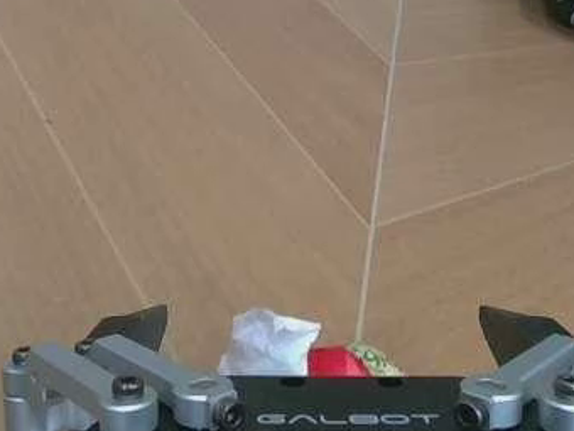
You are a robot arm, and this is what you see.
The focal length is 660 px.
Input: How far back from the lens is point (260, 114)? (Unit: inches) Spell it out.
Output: Seventeen inches.
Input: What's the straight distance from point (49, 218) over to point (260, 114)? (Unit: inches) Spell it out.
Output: Six inches.
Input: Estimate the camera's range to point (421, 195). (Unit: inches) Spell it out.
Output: Sixteen inches.
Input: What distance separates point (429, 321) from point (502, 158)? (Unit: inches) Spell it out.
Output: Seven inches.
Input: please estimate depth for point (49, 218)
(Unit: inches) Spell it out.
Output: Thirteen inches.
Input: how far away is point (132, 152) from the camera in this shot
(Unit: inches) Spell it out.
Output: Fourteen inches.
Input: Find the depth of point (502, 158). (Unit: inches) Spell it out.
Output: Nineteen inches.
